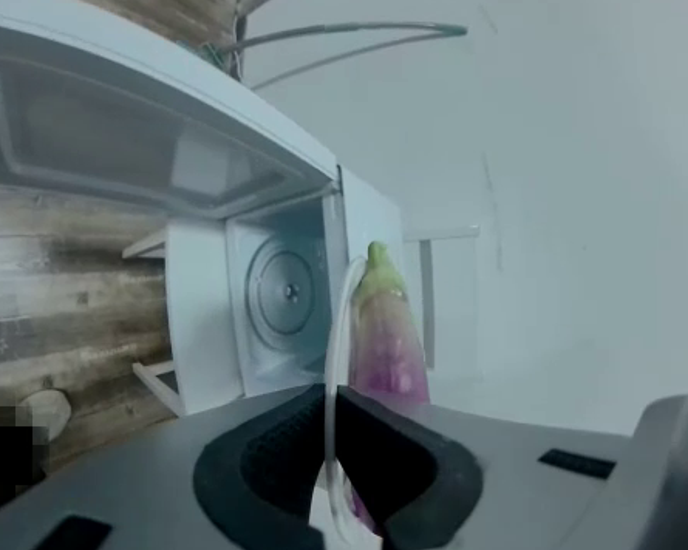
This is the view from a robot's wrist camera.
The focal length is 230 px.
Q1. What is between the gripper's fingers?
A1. a thin, curved white rim

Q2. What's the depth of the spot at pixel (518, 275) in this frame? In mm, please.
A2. 461 mm

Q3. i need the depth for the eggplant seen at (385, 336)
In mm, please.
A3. 119 mm

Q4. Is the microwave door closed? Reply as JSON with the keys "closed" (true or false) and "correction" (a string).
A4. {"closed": false, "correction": "The microwave door is open, showing the inside."}

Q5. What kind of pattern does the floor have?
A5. wood grain

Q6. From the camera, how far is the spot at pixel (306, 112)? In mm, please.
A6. 661 mm

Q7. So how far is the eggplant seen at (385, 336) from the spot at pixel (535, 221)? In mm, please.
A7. 533 mm

